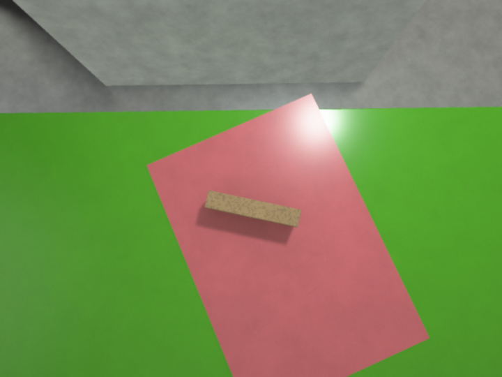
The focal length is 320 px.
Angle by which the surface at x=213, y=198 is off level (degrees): 0 degrees
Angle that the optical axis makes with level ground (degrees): 84 degrees
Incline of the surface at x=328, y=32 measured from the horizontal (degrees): 90 degrees
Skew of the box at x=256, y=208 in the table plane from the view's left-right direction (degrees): 12 degrees
